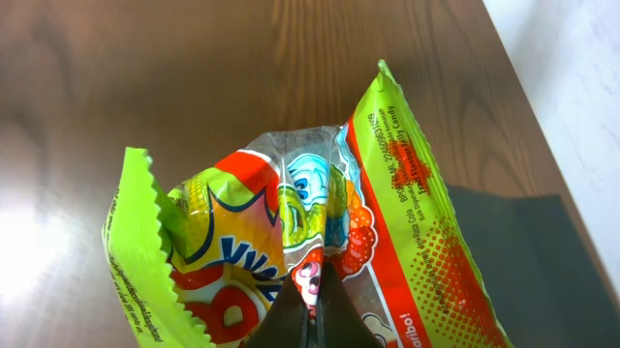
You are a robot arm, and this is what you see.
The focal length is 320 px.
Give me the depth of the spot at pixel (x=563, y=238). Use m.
around 0.343 metres

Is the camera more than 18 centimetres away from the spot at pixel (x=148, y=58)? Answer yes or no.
yes

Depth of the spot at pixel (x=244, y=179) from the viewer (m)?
around 0.102 metres

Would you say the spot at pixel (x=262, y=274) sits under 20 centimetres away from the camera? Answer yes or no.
yes

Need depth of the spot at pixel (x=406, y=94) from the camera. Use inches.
around 14.8 inches

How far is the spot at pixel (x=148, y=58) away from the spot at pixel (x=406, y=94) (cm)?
around 28.3 centimetres

